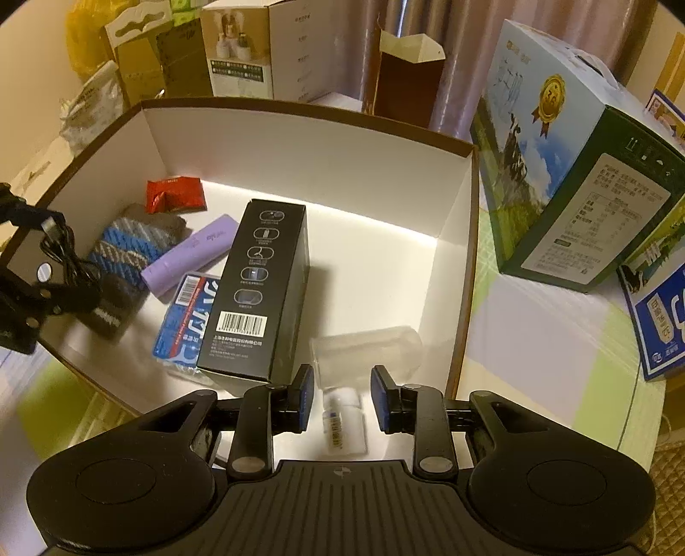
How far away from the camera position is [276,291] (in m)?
0.186

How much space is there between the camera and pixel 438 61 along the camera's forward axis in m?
0.248

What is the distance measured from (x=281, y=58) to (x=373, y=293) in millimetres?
330

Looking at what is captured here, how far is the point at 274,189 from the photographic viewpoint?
0.321 metres

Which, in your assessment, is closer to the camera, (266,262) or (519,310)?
(266,262)

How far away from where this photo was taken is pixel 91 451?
4.8 cm

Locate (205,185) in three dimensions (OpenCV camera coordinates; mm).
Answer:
(-162, -131, 338)

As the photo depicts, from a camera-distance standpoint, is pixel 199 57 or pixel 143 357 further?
pixel 199 57

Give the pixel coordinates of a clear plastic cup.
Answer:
(367,350)

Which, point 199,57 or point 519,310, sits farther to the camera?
point 199,57

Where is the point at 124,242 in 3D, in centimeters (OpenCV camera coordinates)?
(-22.1, -5.4, 26.7)

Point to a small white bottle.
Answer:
(342, 416)

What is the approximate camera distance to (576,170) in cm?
17.2

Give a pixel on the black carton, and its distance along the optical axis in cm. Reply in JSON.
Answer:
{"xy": [262, 287], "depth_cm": 18.7}

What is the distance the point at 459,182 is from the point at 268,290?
0.585ft

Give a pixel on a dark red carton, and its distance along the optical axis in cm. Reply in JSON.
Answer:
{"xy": [407, 90], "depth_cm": 27.9}

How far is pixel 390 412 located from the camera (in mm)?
98

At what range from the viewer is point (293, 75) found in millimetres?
369

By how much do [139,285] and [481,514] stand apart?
306mm

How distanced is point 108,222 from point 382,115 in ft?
1.061

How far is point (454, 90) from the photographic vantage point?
99.8 cm
